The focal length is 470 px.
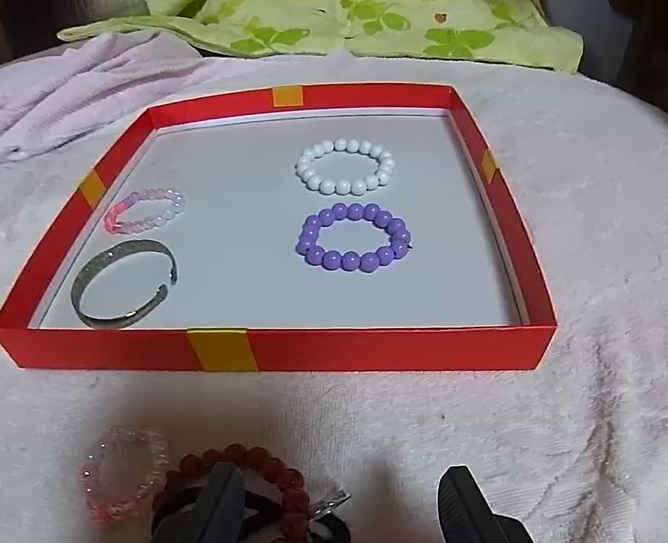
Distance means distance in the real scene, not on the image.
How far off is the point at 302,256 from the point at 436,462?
129mm

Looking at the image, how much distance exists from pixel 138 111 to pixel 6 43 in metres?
0.569

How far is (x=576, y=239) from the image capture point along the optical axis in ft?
0.882

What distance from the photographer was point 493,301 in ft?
0.730

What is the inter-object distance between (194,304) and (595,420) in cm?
19.7

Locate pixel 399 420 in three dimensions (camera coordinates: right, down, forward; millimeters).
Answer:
(26, 59, 179)

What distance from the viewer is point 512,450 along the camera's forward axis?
6.55 inches

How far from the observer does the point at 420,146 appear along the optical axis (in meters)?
0.335

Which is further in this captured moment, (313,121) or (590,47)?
(590,47)

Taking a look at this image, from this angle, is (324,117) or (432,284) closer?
(432,284)

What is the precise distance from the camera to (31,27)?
2.525ft

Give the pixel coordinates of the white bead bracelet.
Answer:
(345, 165)

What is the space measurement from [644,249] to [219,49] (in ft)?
1.899

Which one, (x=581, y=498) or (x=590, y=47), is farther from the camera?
(x=590, y=47)

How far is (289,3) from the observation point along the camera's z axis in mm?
662

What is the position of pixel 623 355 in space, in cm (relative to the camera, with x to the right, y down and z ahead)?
(14.7, 3.7, 20.2)

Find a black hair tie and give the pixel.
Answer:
[329, 535]

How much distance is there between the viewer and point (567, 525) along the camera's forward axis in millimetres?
140

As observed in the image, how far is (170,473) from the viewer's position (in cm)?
15.8
